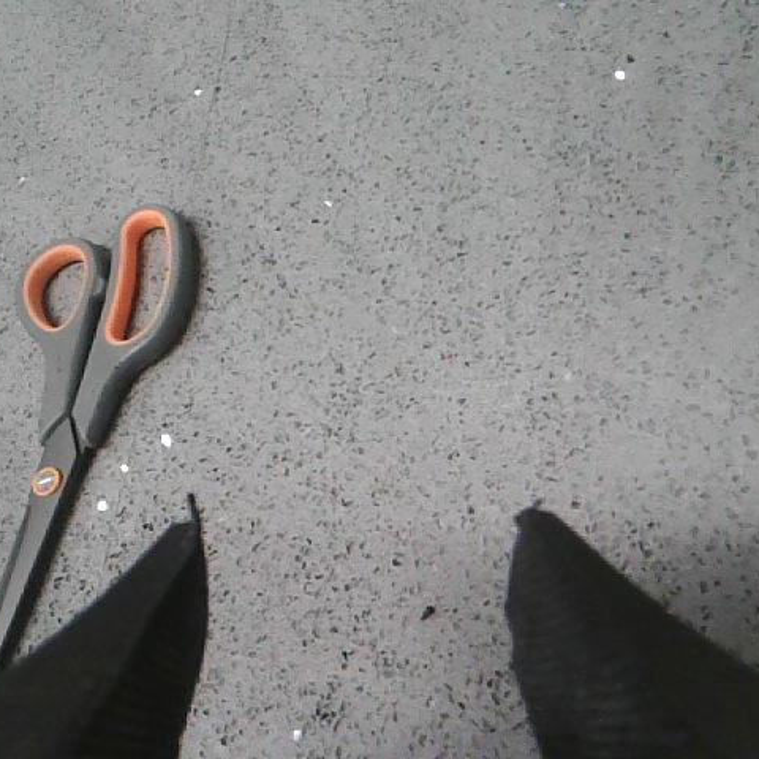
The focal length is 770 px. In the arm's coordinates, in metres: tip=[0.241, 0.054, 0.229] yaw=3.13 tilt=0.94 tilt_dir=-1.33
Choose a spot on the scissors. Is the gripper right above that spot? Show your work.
Scissors: at (90, 351)
Going straight down, the gripper lands at: (510, 681)
Gap right in the image ≈ -0.139 m
Gap up in the image ≈ 0.125 m
Image right, in the arm's axes = (cos(yaw), sin(yaw)) = (cos(3.13), sin(3.13)) = (-1.000, 0.012)
Image up, in the arm's axes = (-sin(yaw), cos(yaw)) = (-0.012, -1.000)
Move = gap right · image right + gap up · image up = -0.139 · (-1.000, 0.012) + 0.125 · (-0.012, -1.000) = (0.138, -0.127) m
Goal = tip + move = (0.241, 0.054) + (0.138, -0.127) = (0.379, -0.073) m
Distance to move = √(0.138² + (-0.127)²) = 0.188 m
Lined up (within 0.02 m)? 0.188 ≥ 0.02, so no
